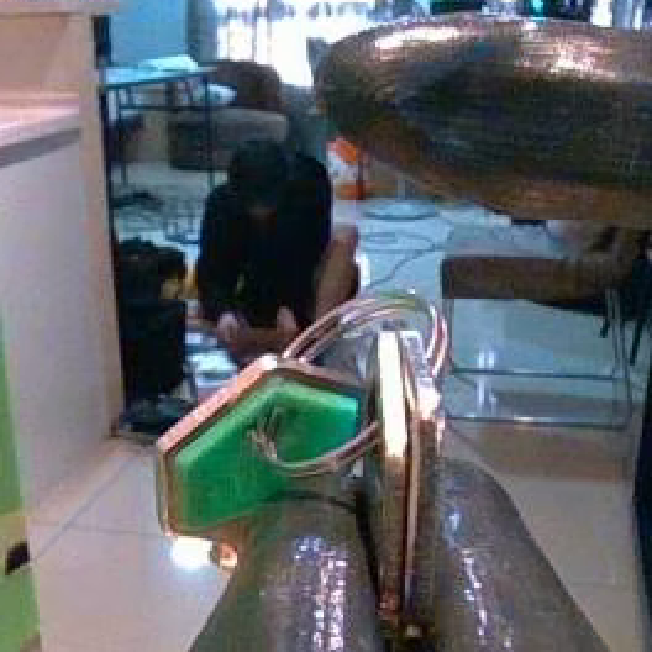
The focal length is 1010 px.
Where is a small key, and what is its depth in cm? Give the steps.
Location: (213, 472)
Endpoints: (158, 516), (335, 373)
Apparent size = √((335 - 158)² + (516 - 373)²) = 228 px
True size ≈ 2.2 cm
Depth = focal length × true size / apparent size = 1010 × 2.2 / 228 = 9.7 cm
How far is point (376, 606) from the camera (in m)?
0.075
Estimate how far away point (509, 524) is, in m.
0.082
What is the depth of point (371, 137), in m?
0.147
